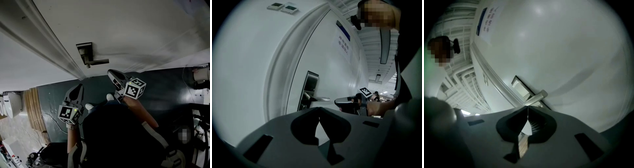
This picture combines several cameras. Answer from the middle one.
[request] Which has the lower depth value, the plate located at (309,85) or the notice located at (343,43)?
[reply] The plate
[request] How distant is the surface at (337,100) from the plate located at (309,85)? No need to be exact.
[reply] 156 mm
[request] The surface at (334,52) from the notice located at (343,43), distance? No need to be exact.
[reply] 221 mm
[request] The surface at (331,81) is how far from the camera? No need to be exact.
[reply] 358 mm
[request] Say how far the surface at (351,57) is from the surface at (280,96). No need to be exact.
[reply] 776 mm
